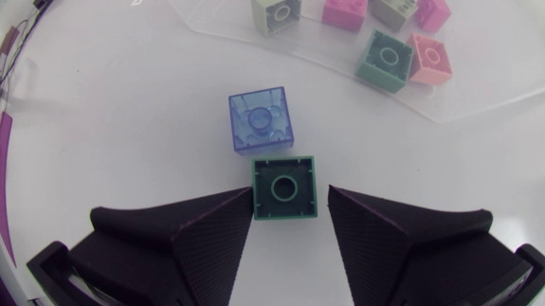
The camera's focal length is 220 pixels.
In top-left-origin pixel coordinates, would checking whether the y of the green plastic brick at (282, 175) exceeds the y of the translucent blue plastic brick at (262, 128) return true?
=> Yes
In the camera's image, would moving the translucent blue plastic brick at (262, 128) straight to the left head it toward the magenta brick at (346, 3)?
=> No
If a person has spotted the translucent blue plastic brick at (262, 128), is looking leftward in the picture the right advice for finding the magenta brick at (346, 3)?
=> No
